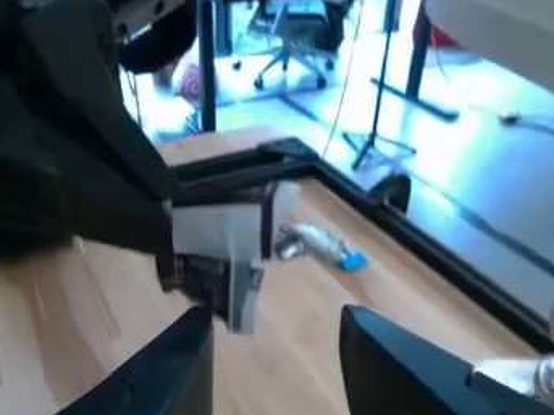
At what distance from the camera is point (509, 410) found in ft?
0.209

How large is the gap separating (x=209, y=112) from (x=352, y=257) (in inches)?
94.23

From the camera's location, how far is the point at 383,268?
54.1cm

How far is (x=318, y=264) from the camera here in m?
0.544

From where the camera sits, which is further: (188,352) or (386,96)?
(386,96)

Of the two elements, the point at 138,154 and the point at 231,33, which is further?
the point at 231,33

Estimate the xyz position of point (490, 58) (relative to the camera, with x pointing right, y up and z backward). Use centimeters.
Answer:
(6.8, 4.7, -17.5)

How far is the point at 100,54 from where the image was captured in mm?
156

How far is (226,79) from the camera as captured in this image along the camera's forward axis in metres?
3.678

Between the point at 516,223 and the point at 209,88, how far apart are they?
160.7cm

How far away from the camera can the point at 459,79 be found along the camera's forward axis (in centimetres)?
384.7

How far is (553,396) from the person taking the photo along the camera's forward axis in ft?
1.055

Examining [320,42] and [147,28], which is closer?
[147,28]

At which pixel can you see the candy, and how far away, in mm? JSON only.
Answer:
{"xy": [223, 262], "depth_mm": 120}

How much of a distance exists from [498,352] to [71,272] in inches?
15.82

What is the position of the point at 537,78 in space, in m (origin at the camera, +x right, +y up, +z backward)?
(0.074, 0.037, -0.158)

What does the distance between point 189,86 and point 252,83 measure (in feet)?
1.624

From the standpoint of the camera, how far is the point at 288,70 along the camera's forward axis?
12.449 ft
